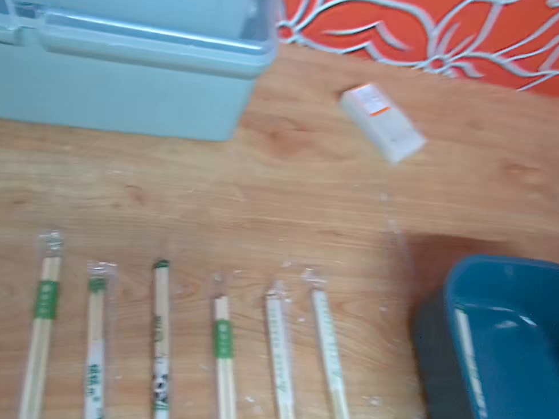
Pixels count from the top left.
Prompt: Is the gap between the camera and the surface at (411, 208) smaller than 600 millimetres? Answer in JSON.
Response: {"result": true}

Prompt: Can you tell how far the surface at (470, 179) is from the camera in millimetres? Answer in JSON.
Response: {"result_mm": 474}

Prompt: Given the surface at (260, 239) and the surface at (348, 115), return the one farther from the camera. Answer in JSON.
Response: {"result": "surface at (348, 115)"}

